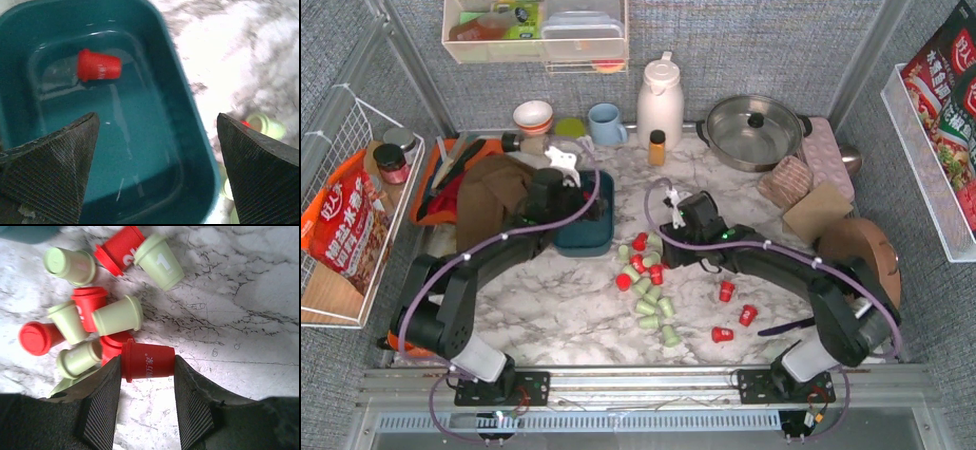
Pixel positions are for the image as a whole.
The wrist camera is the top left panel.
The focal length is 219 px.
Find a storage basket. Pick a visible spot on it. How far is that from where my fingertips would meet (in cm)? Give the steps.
Where the fingertips would meet: at (150, 117), depth ~ 15.0 cm
Storage basket: at (170, 68), depth ~ 22.6 cm
Ahead = object depth - fingertip depth = 22.6 - 15.0 = 7.6 cm
Right of the fingertips ~ 1.8 cm
Down from the fingertips ~ -4.2 cm
Total distance = sqrt(ahead**2 + right**2 + down**2) = sqrt(7.6**2 + 1.8**2 + (-4.2)**2) = 8.9 cm
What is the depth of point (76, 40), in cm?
25.6
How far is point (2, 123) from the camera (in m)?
0.170
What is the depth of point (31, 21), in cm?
20.8
